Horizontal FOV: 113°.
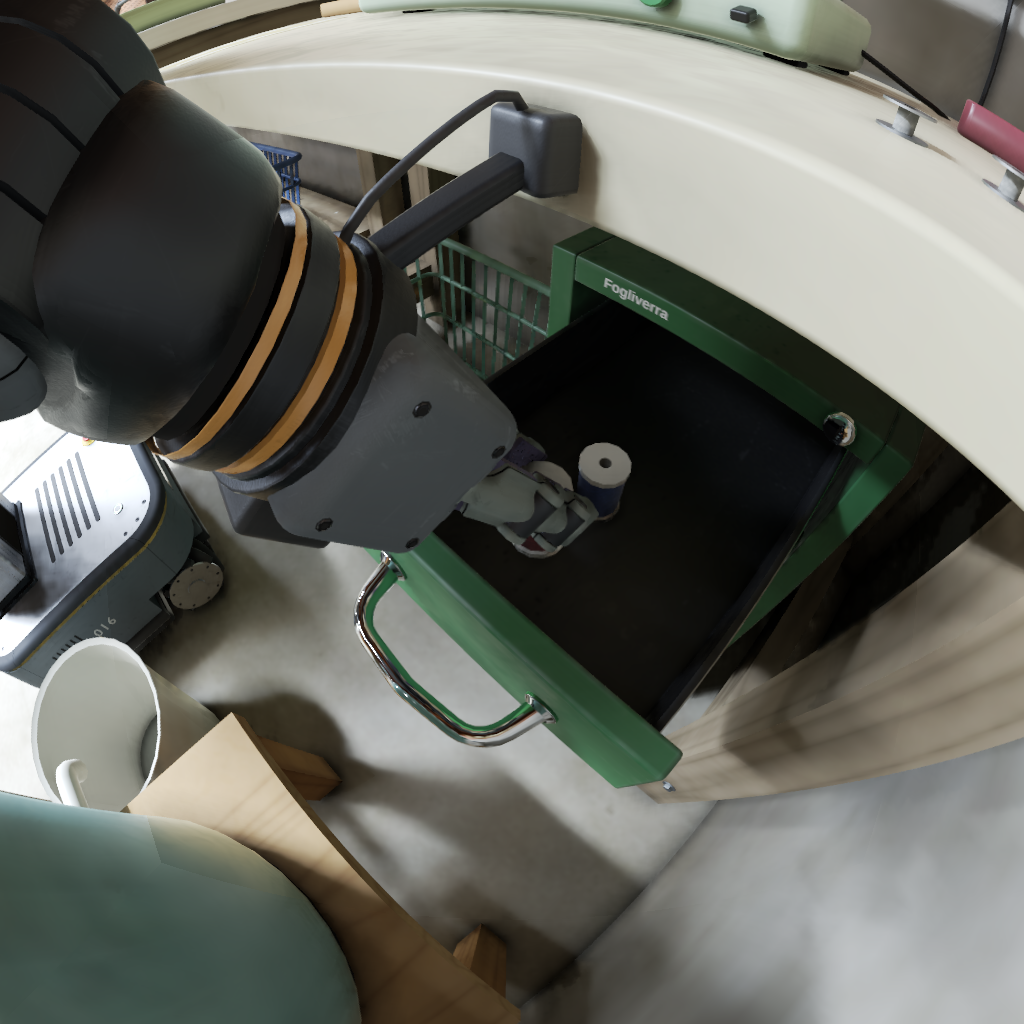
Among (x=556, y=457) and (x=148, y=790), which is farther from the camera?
(x=148, y=790)

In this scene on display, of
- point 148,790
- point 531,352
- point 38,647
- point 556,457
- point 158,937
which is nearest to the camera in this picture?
point 158,937

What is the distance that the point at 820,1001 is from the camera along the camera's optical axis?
170mm

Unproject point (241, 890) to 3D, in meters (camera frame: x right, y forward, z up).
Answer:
(-0.198, 0.273, -0.278)

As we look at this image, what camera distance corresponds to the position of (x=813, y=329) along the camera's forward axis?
0.09 meters

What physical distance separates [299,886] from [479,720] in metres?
0.41

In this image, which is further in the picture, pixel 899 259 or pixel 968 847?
pixel 968 847

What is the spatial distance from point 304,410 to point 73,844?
0.979 ft

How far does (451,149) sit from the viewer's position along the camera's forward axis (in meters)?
0.13

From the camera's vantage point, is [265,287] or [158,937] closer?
[265,287]

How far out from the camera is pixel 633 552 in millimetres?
324

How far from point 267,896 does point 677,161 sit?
0.48 m

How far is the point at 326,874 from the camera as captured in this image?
381 mm

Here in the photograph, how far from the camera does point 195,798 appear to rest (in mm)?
408

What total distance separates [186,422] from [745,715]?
1.399ft

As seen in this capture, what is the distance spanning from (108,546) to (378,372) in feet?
2.59

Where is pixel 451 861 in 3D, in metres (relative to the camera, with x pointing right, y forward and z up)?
(-0.088, 0.631, -0.506)

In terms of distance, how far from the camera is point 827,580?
0.67 meters

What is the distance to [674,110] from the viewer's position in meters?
0.08

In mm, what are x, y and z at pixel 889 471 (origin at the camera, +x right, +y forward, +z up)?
(222, 249, 24)

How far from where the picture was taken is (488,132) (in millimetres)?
118

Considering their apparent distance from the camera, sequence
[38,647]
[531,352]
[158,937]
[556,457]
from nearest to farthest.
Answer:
[158,937] → [531,352] → [556,457] → [38,647]

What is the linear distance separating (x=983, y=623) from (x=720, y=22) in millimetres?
330
